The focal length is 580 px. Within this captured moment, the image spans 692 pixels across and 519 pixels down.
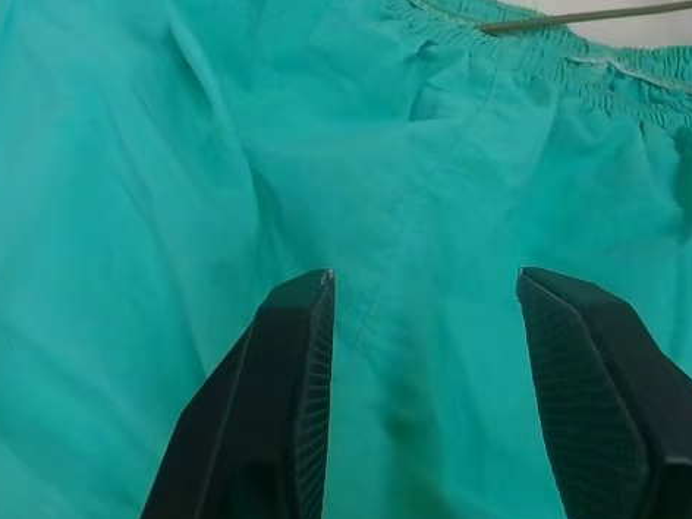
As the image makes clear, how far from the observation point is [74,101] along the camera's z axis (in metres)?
0.17

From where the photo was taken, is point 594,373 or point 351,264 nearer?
point 594,373

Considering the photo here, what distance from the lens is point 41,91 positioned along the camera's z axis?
16.8 cm

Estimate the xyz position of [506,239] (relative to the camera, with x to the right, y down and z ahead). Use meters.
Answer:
(0.051, -0.006, 0.182)

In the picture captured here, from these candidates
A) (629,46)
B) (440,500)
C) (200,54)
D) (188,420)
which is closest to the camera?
(188,420)

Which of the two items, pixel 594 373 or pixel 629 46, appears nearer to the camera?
pixel 594 373

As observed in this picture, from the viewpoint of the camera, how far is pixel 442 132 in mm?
181

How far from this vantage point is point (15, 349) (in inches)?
5.56

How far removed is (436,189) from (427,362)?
5.2 cm

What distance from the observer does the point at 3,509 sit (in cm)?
12.2

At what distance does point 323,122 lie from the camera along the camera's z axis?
18.7 centimetres

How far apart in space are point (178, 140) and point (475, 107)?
100 millimetres

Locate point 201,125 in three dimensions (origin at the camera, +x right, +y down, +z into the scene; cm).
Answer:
(-4.7, -4.4, 19.2)

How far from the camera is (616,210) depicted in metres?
0.19

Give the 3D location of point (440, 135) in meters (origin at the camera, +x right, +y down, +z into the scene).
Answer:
(0.030, -0.039, 0.180)

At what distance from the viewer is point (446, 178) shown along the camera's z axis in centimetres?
17.4

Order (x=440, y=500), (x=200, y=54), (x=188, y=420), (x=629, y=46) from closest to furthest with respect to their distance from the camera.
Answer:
(x=188, y=420), (x=440, y=500), (x=200, y=54), (x=629, y=46)

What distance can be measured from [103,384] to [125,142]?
2.93 inches

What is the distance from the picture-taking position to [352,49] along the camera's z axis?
202 millimetres

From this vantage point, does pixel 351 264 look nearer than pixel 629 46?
Yes

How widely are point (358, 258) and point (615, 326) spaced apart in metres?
0.09

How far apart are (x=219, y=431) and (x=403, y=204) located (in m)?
0.11
